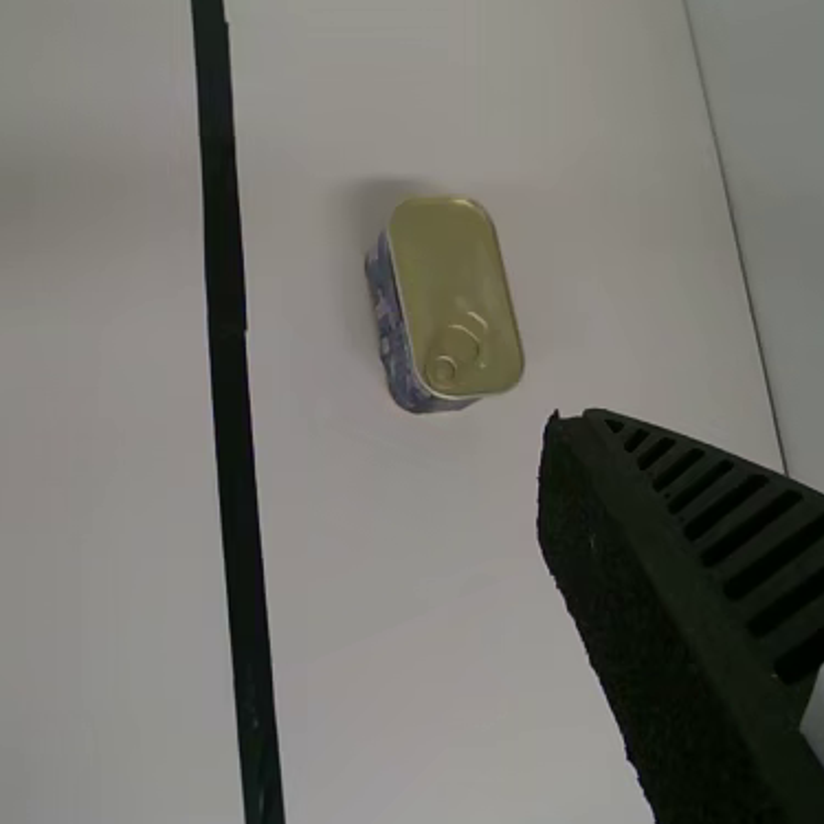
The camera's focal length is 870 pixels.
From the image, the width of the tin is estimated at 2.6 inches.
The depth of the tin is 16.1 inches.
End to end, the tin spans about 4.1 inches.
